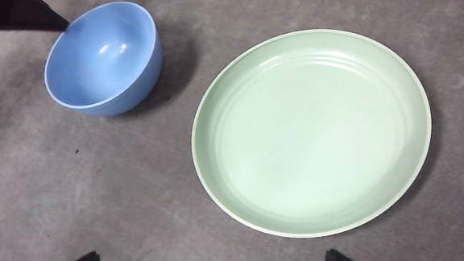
Do you know how wide the empty plate is (mm)?
Answer:
199 millimeters.
Please estimate how far the empty plate at [311, 131] lies from the bowl at [105, 60]. Give it in mm.
Answer:
259 millimeters.
Identify the one closer to the camera: the bowl or the empty plate.
Answer:
The empty plate.
